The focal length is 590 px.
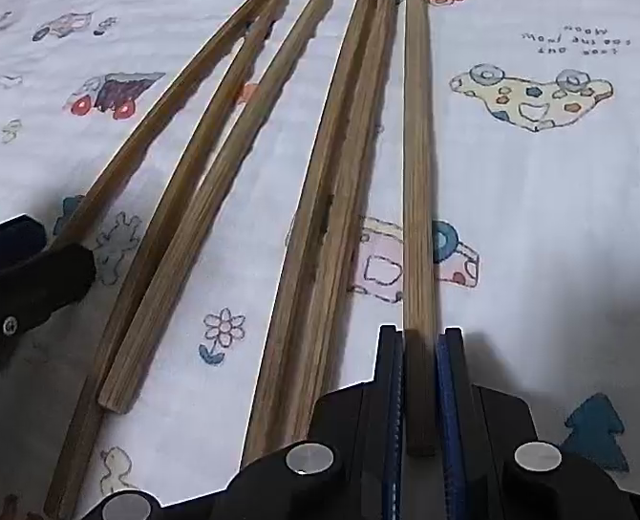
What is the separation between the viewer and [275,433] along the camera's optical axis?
0.129 m

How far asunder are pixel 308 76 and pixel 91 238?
0.094 metres

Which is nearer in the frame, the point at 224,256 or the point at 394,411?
the point at 394,411

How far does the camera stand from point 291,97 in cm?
19.8

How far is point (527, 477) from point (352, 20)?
18.4 centimetres

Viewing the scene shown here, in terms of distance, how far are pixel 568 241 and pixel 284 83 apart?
0.386ft

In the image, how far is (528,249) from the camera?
0.136 metres

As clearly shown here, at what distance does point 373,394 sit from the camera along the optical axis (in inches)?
3.94

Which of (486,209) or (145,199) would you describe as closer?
(486,209)

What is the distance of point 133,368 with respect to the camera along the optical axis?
5.94 inches

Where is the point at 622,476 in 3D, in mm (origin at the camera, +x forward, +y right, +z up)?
(100, 58, -45)

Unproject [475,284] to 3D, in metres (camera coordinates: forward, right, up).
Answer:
(0.136, 0.036, -0.006)

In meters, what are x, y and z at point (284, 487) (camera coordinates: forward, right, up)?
(0.077, -0.006, -0.031)

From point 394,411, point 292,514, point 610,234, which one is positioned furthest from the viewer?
point 610,234

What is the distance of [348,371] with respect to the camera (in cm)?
13.4

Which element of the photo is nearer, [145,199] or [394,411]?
[394,411]

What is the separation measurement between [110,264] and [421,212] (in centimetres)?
9.9

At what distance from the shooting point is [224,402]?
139 millimetres

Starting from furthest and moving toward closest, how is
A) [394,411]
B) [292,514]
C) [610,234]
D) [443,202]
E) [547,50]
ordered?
[547,50]
[443,202]
[610,234]
[394,411]
[292,514]

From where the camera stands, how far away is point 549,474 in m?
0.074

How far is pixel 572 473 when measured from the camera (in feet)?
0.239

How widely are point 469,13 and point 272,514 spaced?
0.186 metres
